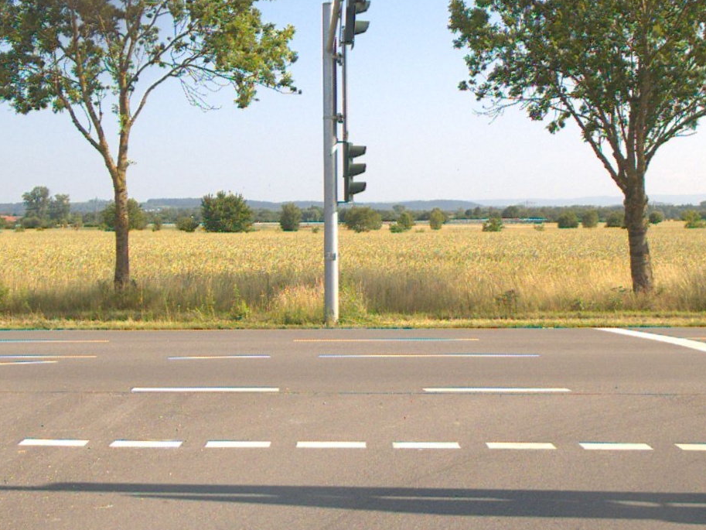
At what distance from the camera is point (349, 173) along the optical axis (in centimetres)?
2498

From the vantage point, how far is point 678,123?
3407 cm

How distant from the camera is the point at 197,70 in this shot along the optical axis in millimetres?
32277

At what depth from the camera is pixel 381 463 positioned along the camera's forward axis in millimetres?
8511

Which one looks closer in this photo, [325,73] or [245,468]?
[245,468]

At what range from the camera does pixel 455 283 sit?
37428mm

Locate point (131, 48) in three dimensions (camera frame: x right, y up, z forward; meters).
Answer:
(-5.87, 5.48, 32.87)

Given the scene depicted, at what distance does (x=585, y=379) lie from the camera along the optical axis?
45.9 ft

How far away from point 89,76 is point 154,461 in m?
28.6

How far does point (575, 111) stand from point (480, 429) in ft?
82.5

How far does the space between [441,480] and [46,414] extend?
14.0ft

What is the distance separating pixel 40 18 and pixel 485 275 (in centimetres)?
1521

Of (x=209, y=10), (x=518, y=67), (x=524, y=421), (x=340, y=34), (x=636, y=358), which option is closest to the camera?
(x=524, y=421)

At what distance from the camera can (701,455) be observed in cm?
878

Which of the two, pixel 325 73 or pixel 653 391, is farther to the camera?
pixel 325 73

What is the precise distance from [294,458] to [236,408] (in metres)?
2.73

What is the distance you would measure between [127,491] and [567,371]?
8.28m

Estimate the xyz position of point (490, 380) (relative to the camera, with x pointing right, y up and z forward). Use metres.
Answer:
(1.50, -1.20, 13.70)

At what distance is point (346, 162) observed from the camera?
82.0 ft

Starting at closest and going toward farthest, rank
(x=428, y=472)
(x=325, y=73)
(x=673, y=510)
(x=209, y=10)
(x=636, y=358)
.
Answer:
(x=673, y=510)
(x=428, y=472)
(x=636, y=358)
(x=325, y=73)
(x=209, y=10)

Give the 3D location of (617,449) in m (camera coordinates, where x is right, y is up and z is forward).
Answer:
(1.90, -1.26, 9.07)

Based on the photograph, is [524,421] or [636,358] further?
[636,358]

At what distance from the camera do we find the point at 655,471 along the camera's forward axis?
27.2 ft
